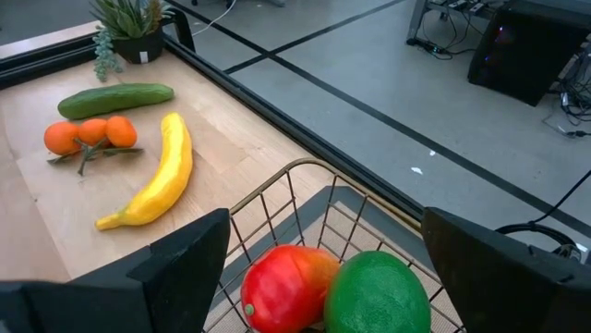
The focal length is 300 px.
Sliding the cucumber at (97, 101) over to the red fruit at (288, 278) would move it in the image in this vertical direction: down.
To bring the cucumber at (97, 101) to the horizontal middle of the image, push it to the right.
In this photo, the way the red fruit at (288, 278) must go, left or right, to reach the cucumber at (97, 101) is left.
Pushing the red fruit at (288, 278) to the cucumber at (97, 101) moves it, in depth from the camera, farther
